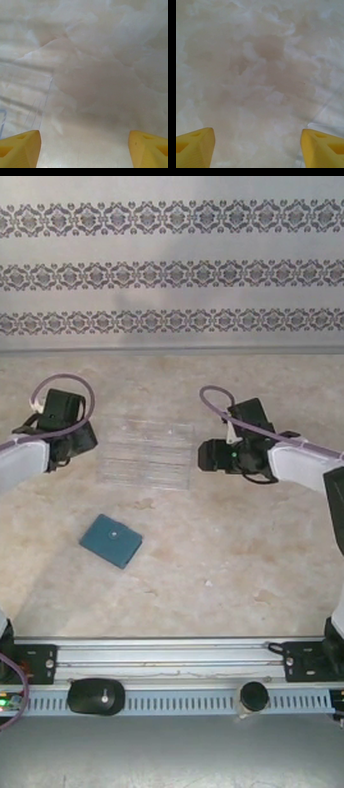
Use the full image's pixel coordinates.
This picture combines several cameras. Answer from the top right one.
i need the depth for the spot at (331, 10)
Maybe 19.8 cm.

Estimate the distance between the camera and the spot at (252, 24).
Around 16.8 cm.

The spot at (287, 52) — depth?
It's 17.0 cm away.

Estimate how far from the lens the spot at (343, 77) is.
That's 18.1 cm.

